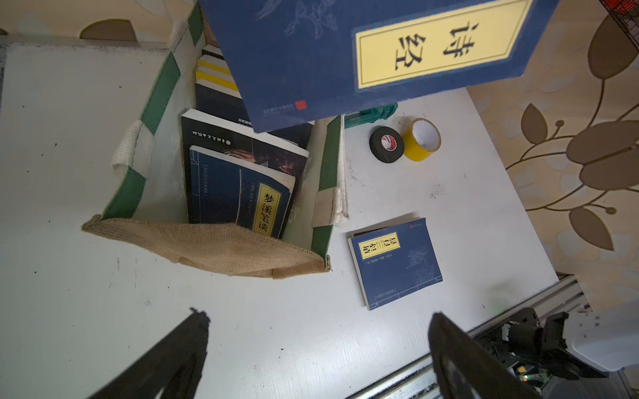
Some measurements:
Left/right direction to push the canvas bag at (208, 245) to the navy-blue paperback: right.
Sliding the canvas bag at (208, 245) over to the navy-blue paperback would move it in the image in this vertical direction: up.
